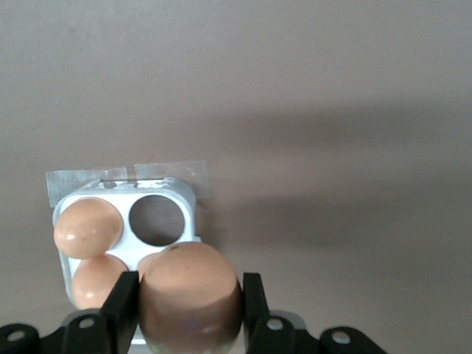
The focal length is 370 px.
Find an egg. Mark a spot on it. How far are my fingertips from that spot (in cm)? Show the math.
Where the fingertips would meet: at (192, 293), depth ≈ 16.4 cm
Egg: at (90, 226), depth ≈ 23.9 cm
Ahead = object depth - fingertip depth = 23.9 - 16.4 = 7.5 cm
Right of the fingertips ≈ -7.1 cm
Down from the fingertips ≈ -1.6 cm
Distance = √(ahead² + right² + down²) = √(7.5² + (-7.1)² + (-1.6)²) = 10.5 cm
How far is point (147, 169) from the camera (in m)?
0.29
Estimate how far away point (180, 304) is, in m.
0.14
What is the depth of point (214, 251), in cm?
16.4
